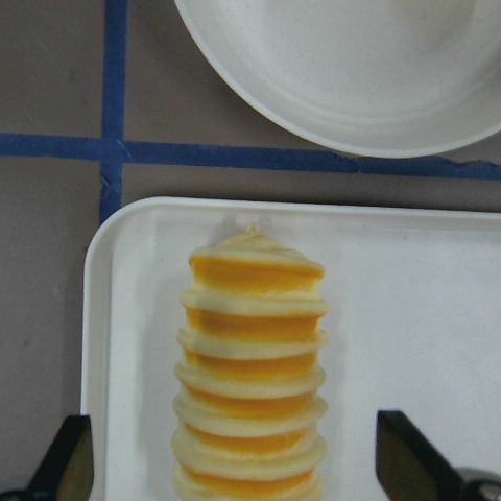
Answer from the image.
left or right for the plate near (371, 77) Right, I think.
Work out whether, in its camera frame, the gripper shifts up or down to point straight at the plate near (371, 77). Up.
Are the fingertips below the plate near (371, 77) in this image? Yes.
